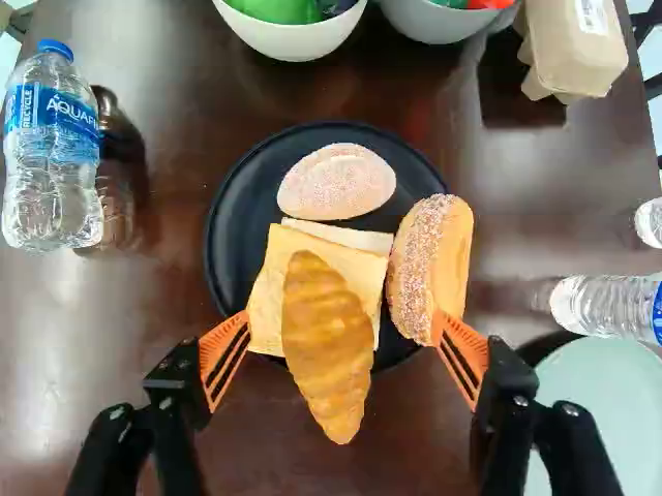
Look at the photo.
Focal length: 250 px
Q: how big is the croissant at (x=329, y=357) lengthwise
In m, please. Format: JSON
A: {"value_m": 0.13}
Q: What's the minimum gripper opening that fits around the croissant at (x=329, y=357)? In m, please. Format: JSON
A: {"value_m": 0.06}
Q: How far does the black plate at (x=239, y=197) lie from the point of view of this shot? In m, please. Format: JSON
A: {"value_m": 0.24}
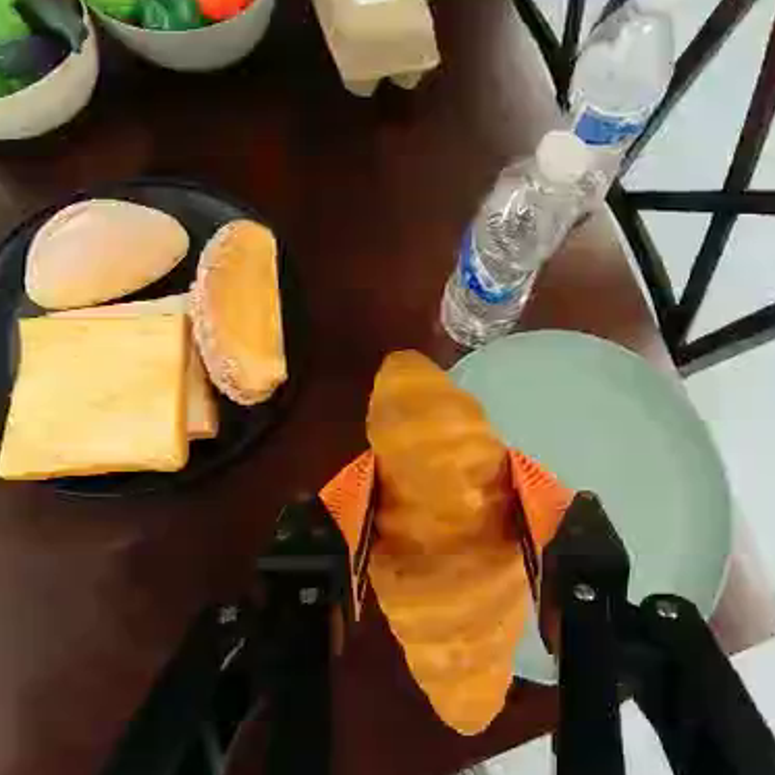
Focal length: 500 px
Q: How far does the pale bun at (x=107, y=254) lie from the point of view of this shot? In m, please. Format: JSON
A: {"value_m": 0.35}
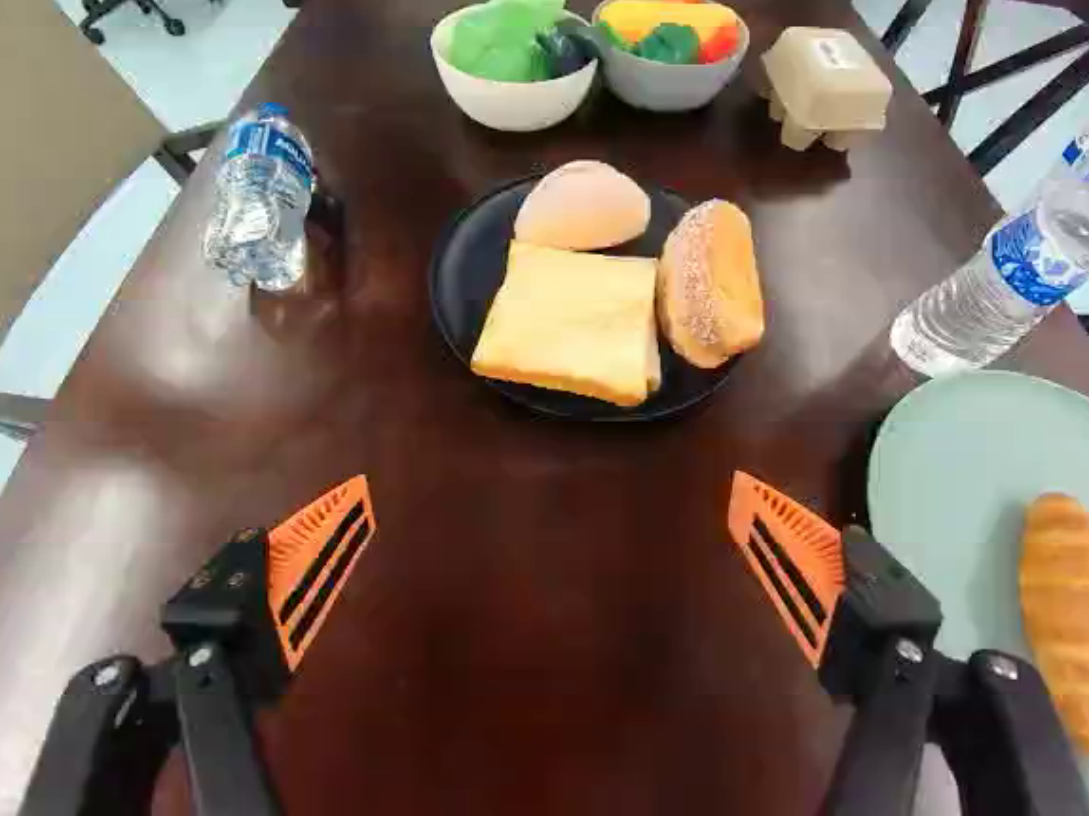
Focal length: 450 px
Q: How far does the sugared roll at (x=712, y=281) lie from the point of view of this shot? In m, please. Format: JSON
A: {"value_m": 0.30}
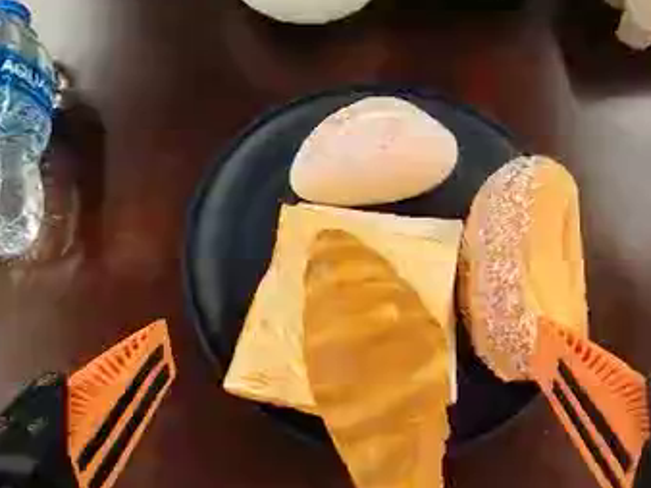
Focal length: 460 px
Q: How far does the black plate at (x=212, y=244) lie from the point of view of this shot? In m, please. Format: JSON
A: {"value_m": 0.30}
